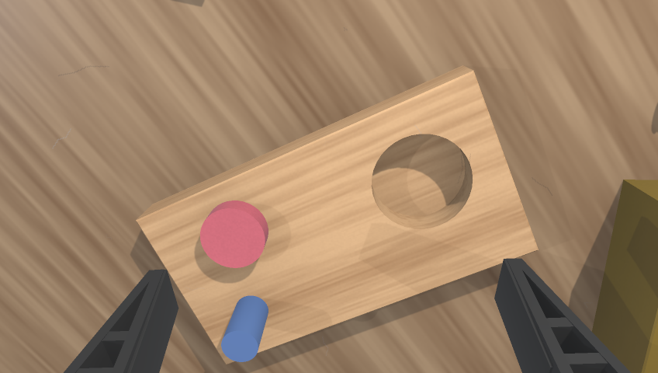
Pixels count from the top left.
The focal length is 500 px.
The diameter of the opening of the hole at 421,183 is 29 millimeters.
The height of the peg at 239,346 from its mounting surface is 19 millimeters.
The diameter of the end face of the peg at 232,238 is 19 millimeters.
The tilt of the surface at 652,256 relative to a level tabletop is 90 deg.
